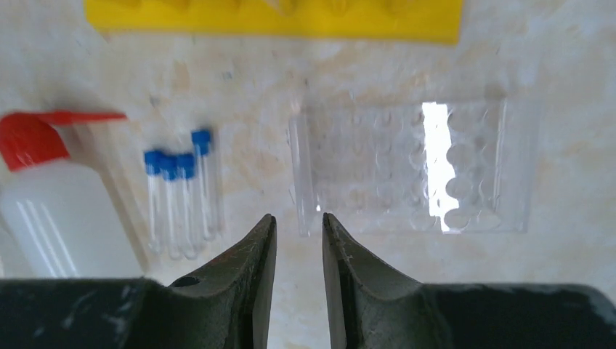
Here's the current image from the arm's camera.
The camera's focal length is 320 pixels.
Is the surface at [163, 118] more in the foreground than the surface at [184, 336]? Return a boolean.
false
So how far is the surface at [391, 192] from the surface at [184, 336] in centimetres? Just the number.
19.0
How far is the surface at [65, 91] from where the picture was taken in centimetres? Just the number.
23.1
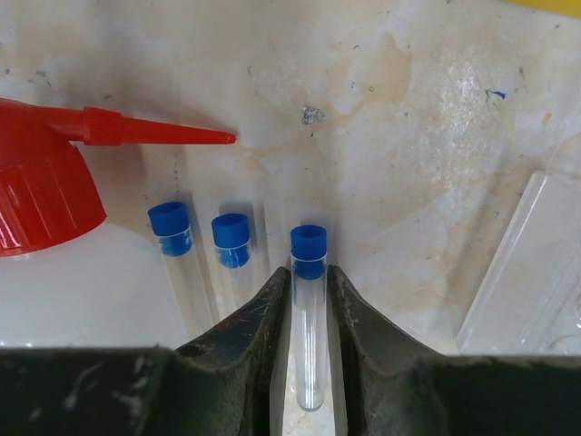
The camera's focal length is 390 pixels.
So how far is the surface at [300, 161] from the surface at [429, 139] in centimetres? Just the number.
4.4
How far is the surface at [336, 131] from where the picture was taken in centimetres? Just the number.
12.8
